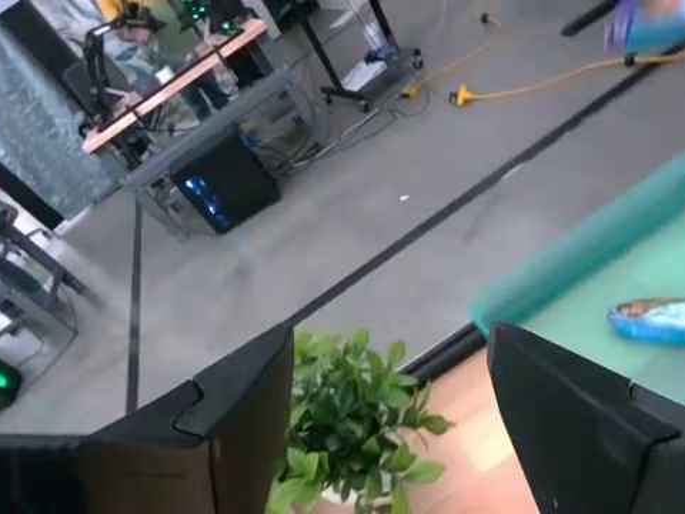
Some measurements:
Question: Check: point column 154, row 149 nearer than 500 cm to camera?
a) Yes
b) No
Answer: a)

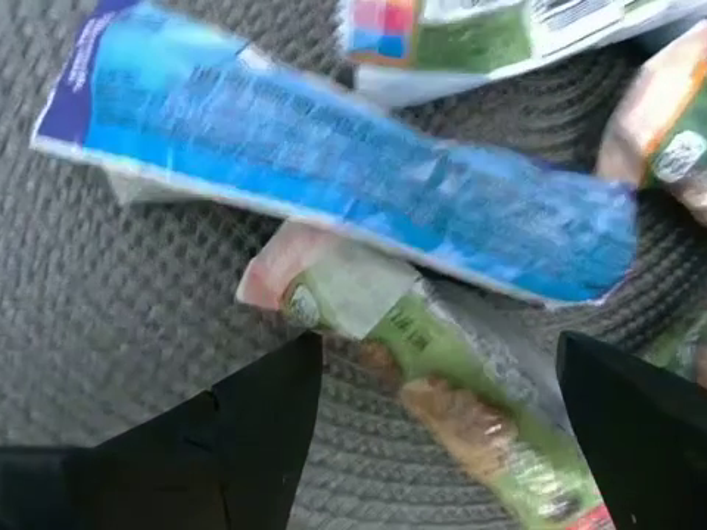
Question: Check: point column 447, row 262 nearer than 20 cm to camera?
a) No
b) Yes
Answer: b)

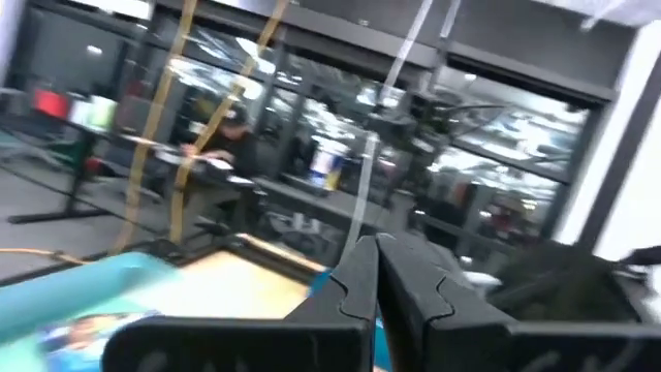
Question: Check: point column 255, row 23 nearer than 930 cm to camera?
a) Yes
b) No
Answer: a)

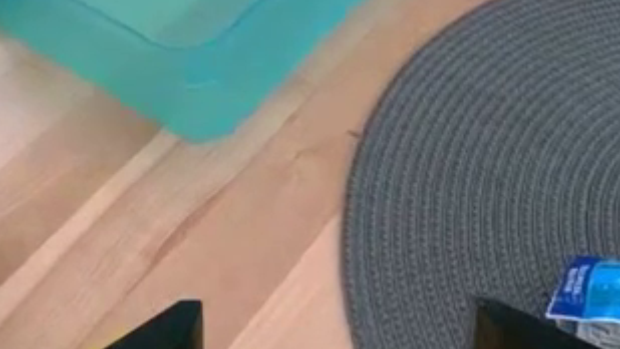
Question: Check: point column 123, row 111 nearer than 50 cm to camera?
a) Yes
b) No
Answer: a)

